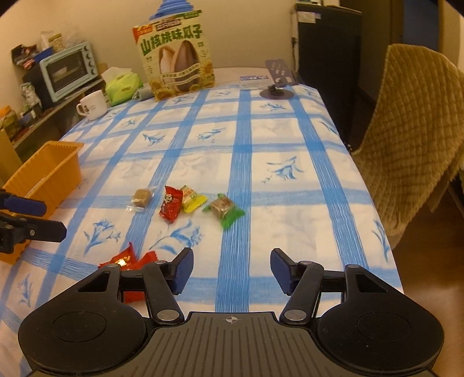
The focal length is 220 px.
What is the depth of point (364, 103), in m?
2.19
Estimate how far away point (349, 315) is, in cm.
5.2
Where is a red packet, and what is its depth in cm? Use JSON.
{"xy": [171, 206], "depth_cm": 23.6}
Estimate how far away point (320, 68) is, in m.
0.76
